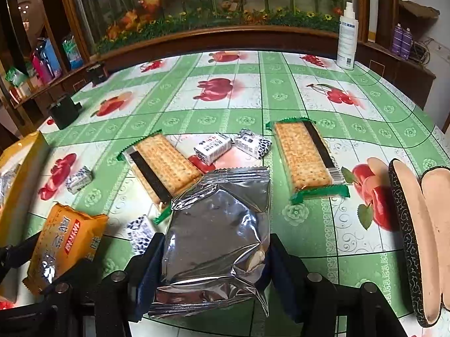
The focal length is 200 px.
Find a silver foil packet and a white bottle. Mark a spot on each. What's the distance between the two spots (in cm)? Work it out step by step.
Silver foil packet: pixel (216, 239), depth ≈ 10.5 cm
White bottle: pixel (342, 56), depth ≈ 33.1 cm
Gap in the image plane ≈ 44.3 cm
Depth gap = 33.1 − 10.5 = 22.6 cm
Total distance = √(gap in the image plane² + depth gap²) = √(44.3² + 22.6²) = 49.7 cm
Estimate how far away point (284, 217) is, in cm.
15.3
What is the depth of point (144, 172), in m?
0.174
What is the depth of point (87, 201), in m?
0.191
